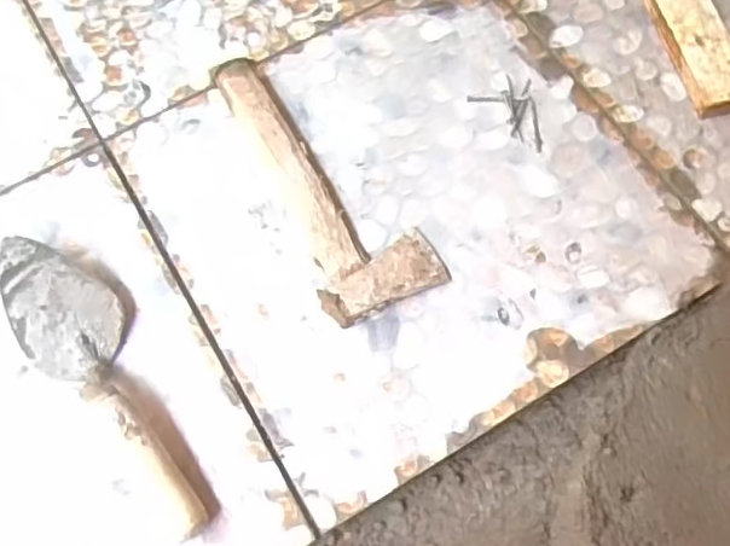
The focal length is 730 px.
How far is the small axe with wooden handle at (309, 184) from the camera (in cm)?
63.8
